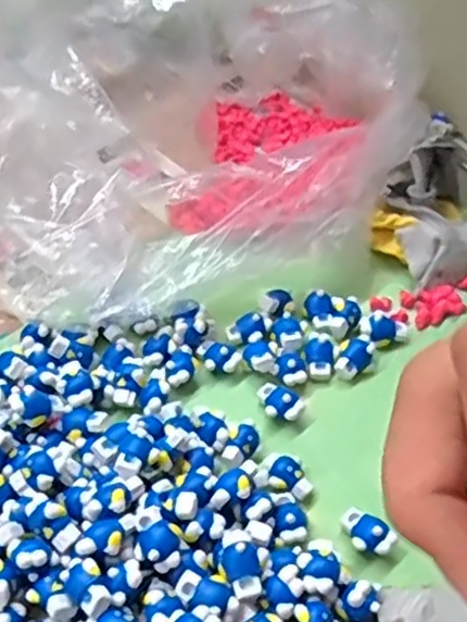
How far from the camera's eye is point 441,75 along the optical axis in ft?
1.428

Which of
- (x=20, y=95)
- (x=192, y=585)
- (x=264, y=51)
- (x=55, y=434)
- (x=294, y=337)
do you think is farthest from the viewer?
(x=264, y=51)

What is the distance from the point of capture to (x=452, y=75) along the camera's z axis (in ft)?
1.415

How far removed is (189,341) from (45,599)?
0.437 ft

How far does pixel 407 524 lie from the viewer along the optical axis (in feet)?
0.469

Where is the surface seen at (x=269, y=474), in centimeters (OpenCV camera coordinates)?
(1.5, 6.6, 28.6)

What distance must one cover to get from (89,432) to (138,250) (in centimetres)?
8.7

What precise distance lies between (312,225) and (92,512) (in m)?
0.164

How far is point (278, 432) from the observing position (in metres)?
0.310

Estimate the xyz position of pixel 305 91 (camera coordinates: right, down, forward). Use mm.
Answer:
(43, -130, 454)

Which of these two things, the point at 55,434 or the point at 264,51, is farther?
the point at 264,51

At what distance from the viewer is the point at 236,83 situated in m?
0.476

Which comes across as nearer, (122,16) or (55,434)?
(55,434)

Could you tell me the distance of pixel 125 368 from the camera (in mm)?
316

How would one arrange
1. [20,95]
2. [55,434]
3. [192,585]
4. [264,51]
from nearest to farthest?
[192,585], [55,434], [20,95], [264,51]

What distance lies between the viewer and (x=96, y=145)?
1.378ft

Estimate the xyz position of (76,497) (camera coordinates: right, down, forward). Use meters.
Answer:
(-0.058, 0.069, 0.263)

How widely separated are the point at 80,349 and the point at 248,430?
0.276 feet

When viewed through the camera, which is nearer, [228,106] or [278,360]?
[278,360]

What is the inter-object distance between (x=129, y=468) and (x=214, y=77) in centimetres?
29.5

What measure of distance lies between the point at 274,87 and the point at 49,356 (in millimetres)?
238

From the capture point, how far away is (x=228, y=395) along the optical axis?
320mm

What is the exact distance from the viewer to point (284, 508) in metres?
0.275
